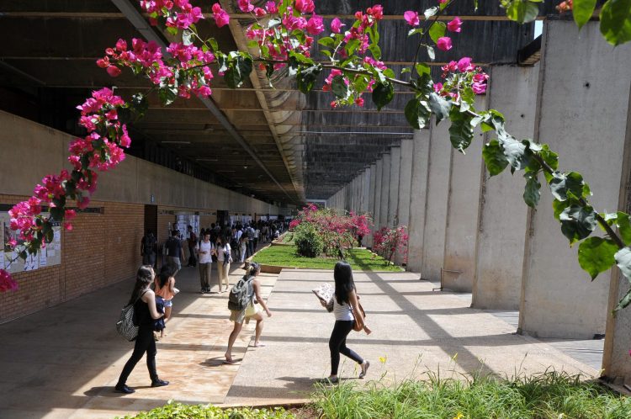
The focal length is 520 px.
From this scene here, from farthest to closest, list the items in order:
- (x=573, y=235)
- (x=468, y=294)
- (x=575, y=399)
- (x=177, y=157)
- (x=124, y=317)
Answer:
(x=177, y=157), (x=468, y=294), (x=124, y=317), (x=575, y=399), (x=573, y=235)

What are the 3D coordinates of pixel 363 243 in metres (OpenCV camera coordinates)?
(3.50, 2.51, 38.53)

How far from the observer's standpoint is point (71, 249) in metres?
12.3

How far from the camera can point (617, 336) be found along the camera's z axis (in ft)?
20.8

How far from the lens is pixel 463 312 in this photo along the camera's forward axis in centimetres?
1103

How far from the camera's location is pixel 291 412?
4945 millimetres

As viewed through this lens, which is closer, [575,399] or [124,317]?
[575,399]

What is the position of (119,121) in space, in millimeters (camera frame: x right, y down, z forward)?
(-1381, -621, 3695)

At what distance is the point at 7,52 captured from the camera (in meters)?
9.35

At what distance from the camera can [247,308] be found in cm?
733

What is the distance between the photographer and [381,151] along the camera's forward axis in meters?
28.6

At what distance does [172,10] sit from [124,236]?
13.9 m

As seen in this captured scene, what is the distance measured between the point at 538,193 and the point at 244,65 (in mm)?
1853

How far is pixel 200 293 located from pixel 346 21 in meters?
7.75

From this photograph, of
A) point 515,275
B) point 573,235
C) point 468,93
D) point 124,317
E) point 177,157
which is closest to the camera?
point 573,235

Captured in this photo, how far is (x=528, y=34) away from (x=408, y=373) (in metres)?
7.86

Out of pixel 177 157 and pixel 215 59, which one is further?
pixel 177 157

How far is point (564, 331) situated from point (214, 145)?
16.8 m

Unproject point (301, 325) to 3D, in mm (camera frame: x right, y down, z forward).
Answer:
(-248, 2063, 9336)

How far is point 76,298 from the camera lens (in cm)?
1257

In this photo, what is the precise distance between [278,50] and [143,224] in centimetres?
1571

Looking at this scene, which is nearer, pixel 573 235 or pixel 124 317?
pixel 573 235

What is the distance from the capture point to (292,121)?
1728 centimetres
